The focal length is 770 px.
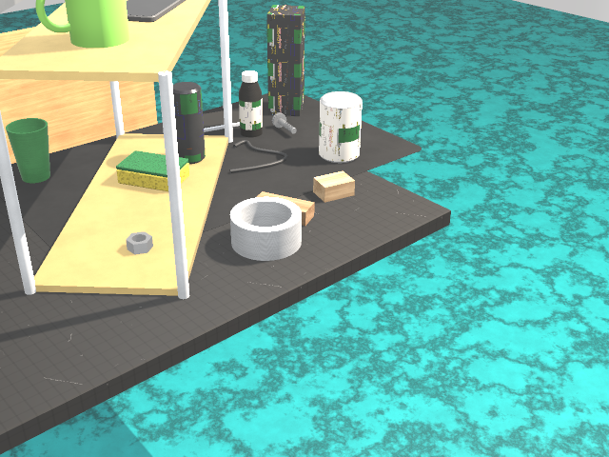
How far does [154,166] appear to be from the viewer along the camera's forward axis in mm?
1268

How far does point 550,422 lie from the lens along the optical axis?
206.7 cm

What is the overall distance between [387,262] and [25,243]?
6.118 feet

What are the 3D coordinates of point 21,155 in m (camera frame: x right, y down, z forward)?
(-0.467, -0.120, 1.274)

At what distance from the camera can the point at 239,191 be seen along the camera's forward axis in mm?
1285

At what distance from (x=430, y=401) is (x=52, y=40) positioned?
1511 mm

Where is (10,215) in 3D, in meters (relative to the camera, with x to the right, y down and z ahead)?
(-0.367, -0.016, 0.966)

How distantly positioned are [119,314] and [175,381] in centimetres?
124.7

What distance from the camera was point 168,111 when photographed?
2.914 feet

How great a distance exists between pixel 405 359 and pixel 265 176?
44.17 inches

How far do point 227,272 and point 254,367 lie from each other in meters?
1.215

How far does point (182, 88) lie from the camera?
129.4 centimetres

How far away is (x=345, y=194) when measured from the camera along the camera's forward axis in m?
1.269

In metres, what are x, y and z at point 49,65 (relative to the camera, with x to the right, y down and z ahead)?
(-0.295, -0.189, 0.893)

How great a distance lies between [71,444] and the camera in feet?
6.500

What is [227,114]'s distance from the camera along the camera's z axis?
142.7 centimetres

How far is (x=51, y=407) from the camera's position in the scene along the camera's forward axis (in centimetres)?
84.7
